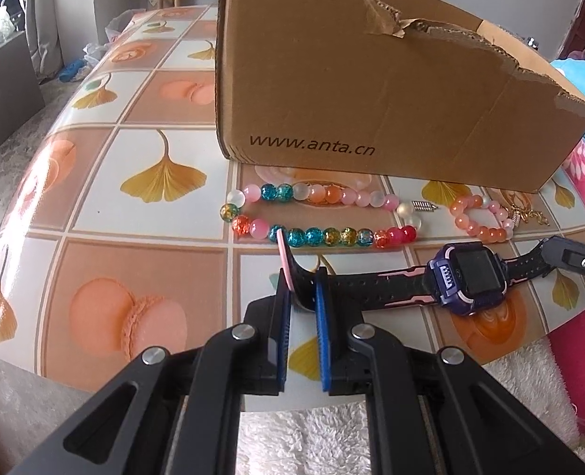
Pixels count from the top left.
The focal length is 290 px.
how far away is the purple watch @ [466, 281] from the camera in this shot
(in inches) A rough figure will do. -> About 5 inches from the camera.
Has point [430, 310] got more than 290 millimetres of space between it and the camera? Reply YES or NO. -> NO
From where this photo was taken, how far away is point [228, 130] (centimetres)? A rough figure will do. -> Approximately 15 centimetres.
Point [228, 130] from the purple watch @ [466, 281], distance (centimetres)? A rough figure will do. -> Approximately 15 centimetres.
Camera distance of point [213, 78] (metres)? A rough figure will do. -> It's roughly 0.23 metres from the lens.
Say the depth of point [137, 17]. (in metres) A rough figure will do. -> Estimated at 0.37 metres.
